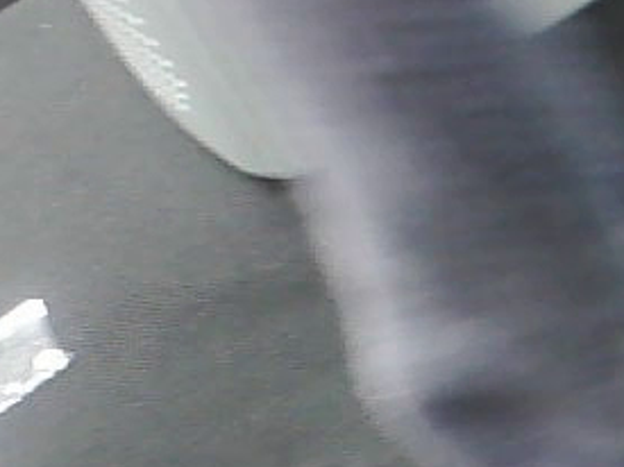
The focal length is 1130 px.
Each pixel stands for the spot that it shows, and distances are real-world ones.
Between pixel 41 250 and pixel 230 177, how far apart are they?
3.69 inches

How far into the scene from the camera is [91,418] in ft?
1.448

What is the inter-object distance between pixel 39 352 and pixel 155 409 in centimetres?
7.8

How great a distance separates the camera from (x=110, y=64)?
637mm

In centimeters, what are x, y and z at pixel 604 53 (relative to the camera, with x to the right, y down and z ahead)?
(12.1, -7.5, 46.4)

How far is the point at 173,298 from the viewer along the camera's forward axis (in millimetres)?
473

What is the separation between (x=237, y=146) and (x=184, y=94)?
29 mm

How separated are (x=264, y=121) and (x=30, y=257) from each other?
14.0 cm

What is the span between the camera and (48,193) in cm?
57.2

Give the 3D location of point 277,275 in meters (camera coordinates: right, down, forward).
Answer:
(-0.013, 0.017, 0.454)

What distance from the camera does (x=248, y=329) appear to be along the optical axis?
0.439 m

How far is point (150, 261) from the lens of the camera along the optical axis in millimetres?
497

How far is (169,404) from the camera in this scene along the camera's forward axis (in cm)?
42.8

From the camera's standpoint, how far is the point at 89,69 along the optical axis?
0.644 m

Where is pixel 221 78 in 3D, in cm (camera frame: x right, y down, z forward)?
(-3.4, -6.0, 45.5)

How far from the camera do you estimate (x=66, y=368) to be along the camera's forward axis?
1.545 ft

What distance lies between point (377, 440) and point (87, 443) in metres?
0.122
